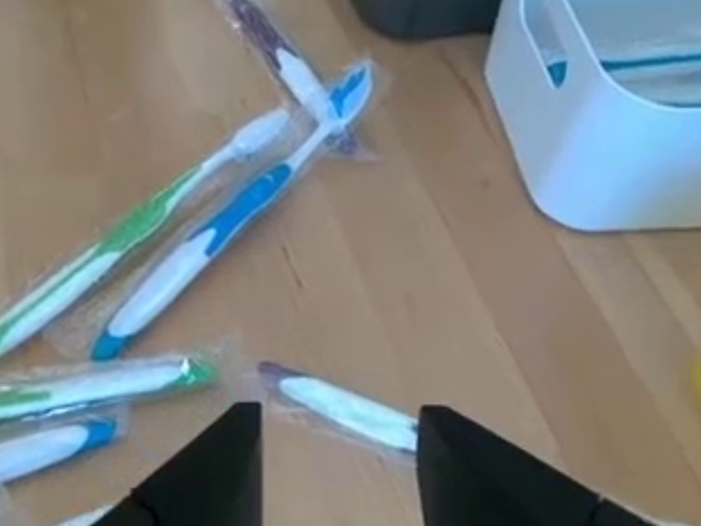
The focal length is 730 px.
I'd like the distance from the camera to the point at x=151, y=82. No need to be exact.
About 36cm.

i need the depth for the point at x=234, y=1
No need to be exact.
I'd estimate 40cm.

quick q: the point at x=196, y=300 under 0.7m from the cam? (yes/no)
yes

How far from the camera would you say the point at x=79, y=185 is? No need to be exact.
It's about 31cm away.

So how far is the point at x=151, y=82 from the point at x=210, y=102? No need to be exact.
Roughly 3cm.

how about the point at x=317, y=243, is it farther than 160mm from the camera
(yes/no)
yes

